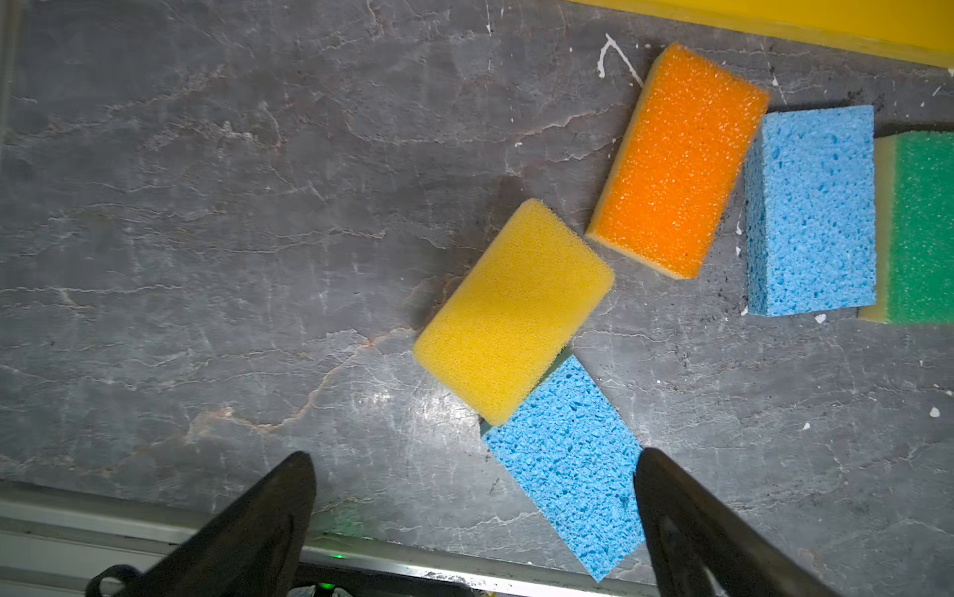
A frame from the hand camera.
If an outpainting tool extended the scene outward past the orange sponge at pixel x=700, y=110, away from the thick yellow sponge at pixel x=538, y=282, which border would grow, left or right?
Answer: right
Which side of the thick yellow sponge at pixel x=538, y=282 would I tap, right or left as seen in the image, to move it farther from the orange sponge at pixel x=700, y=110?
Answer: right
